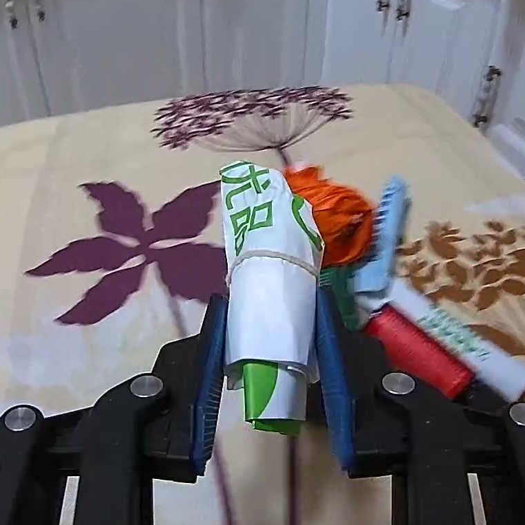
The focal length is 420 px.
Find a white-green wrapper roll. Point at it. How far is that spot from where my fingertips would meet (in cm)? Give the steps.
Where the fingertips would meet: pixel (269, 310), depth ≈ 13.1 cm
White-green wrapper roll: pixel (269, 283), depth ≈ 11.1 cm
Forward = object depth − fingertip depth = 11.1 − 13.1 = -2.0 cm
Right of the fingertips ≈ 0.0 cm
Down from the fingertips ≈ -1.3 cm
Straight-line distance = √(forward² + right² + down²) = √((-2.0)² + 0.0² + (-1.3)²) = 2.4 cm
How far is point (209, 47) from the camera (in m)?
1.058
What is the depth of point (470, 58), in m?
0.668
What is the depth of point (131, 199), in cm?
26.0
